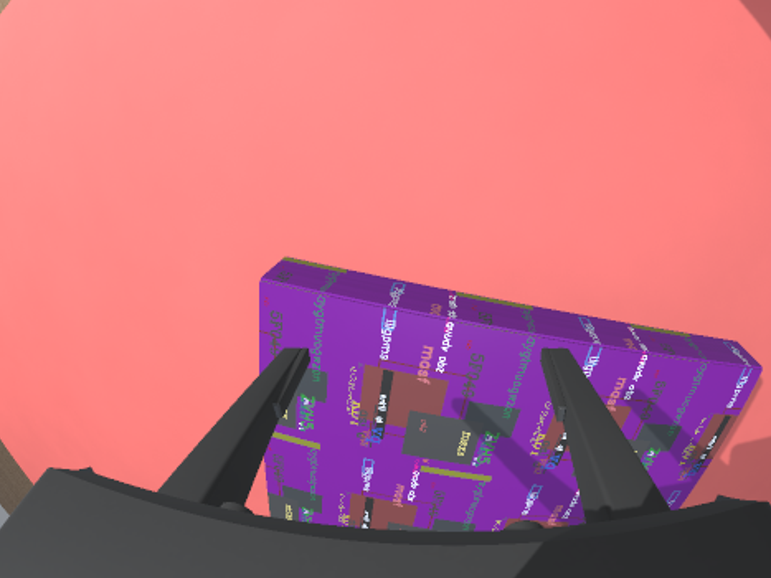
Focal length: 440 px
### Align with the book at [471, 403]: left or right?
Right.

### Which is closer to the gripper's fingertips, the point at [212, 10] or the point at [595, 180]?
The point at [595, 180].

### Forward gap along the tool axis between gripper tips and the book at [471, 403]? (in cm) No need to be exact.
5 cm.

